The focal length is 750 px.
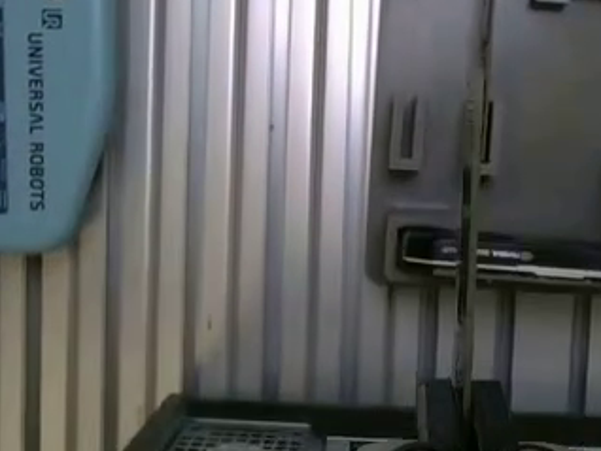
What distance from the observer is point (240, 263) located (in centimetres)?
38.5

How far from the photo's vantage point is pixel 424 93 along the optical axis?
357 millimetres

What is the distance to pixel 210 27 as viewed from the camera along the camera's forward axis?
0.375 m

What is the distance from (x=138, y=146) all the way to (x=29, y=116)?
5.6cm

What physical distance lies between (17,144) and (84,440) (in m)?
0.155

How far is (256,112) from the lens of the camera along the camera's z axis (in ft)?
1.236

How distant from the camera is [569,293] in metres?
0.370

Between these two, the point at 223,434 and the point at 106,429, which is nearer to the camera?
the point at 223,434

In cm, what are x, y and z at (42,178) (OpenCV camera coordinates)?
(-11.3, -2.2, 34.8)

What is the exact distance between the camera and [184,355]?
15.40 inches

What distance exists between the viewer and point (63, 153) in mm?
345

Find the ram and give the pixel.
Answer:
(471,191)

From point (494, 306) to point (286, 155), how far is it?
131mm

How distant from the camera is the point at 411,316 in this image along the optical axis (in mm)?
379

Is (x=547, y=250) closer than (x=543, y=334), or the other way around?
(x=547, y=250)

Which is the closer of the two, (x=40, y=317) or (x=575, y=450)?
(x=575, y=450)

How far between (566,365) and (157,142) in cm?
23.7

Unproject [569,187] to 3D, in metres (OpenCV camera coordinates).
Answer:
(0.133, -0.018, 0.354)
